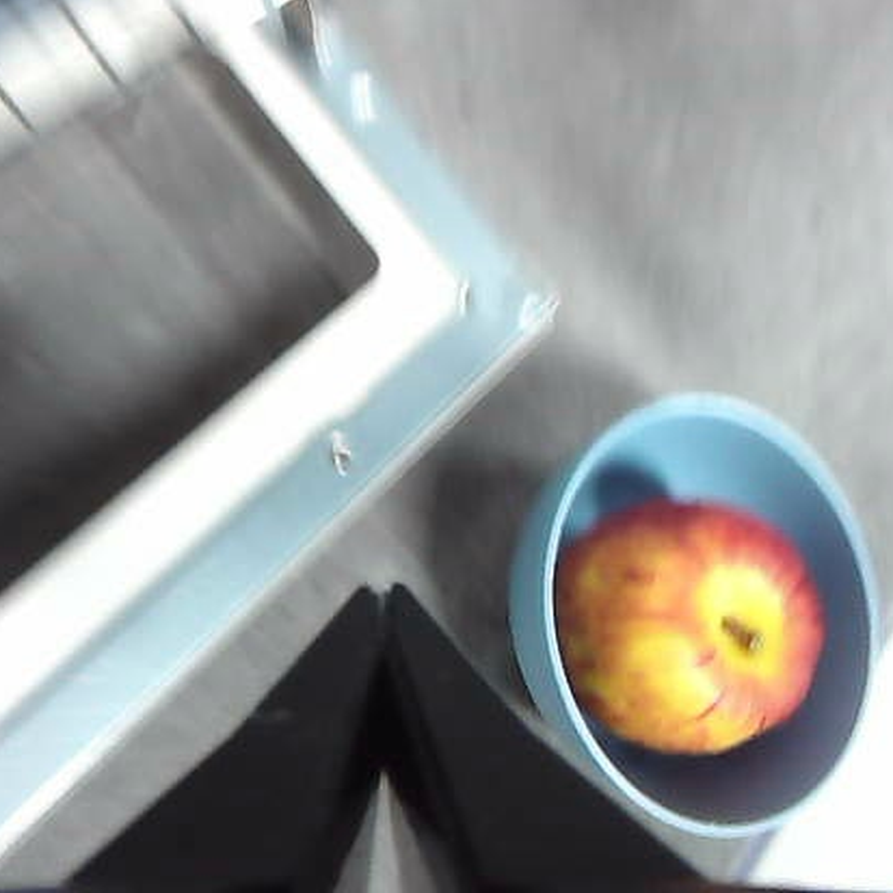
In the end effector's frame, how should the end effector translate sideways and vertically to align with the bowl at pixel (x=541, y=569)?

right by 42 millimetres; down by 74 millimetres

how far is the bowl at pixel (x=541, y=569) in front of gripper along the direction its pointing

130 millimetres

